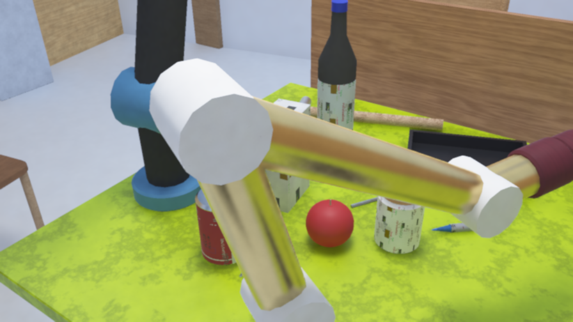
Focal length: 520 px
Along the camera's viewing axis, the spot at pixel (531,209) is 91.1 centimetres out.
The range from the camera to the bottle @ (337,72) is 100.0 centimetres.
The real-world distance between the jar @ (398,225) and the bottle @ (337,72) is approximately 35.0 centimetres.
The spot at pixel (169,182) appears at a camera distance of 92.1 centimetres.
Measured from the camera, the spot at pixel (167,202) sits behind the jar @ (398,225) by 12.5 centimetres.
The z-distance from the camera to the spot at pixel (360,104) is 128.7 centimetres.
In this image, the depth of the spot at pixel (314,199) is roughly 94.8 centimetres.
The camera is separated from the spot at pixel (217,88) by 34.9 centimetres.
